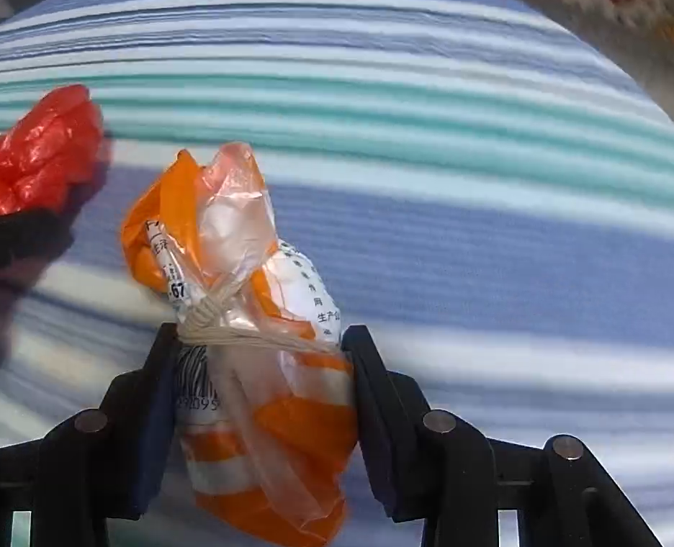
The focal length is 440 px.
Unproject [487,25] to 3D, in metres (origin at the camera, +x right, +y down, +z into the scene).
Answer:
(0.091, -0.136, 0.215)

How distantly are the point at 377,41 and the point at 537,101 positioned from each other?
0.088 meters

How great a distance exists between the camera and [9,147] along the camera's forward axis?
134 mm

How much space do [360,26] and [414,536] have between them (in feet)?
0.764

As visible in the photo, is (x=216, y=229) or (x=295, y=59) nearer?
(x=216, y=229)

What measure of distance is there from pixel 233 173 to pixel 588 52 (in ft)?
0.730

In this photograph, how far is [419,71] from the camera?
196mm

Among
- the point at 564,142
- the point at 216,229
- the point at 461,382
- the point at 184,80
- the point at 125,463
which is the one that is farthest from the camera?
the point at 184,80

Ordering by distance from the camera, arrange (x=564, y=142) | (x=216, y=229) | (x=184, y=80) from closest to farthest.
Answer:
(x=216, y=229) < (x=564, y=142) < (x=184, y=80)

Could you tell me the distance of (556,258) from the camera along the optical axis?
0.149 metres

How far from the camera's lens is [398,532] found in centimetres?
11.1

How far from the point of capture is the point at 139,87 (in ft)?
0.654

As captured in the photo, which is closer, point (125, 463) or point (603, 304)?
point (125, 463)

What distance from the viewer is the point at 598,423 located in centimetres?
12.2

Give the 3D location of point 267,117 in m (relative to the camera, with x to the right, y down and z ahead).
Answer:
(-0.029, -0.068, 0.184)

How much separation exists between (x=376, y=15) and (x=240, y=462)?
0.230 meters

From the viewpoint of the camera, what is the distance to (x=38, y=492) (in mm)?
54

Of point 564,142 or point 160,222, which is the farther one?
point 564,142

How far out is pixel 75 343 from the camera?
0.137 metres

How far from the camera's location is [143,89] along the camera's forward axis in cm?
19.9

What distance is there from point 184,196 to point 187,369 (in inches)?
1.81

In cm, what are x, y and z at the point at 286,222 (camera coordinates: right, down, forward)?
(-1.8, -1.8, 15.8)
